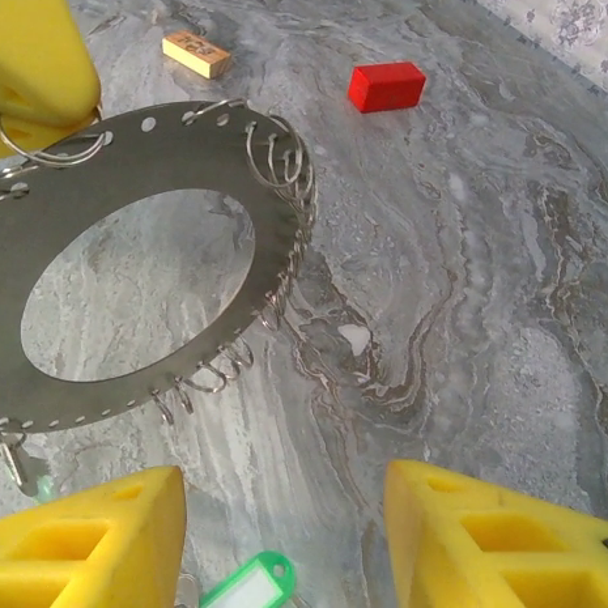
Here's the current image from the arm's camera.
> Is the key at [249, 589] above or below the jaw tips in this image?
below
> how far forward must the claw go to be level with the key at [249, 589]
7.4 centimetres
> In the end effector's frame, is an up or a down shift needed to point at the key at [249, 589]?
down
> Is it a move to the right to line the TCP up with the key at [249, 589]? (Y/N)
N
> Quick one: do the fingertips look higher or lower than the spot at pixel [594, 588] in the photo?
higher
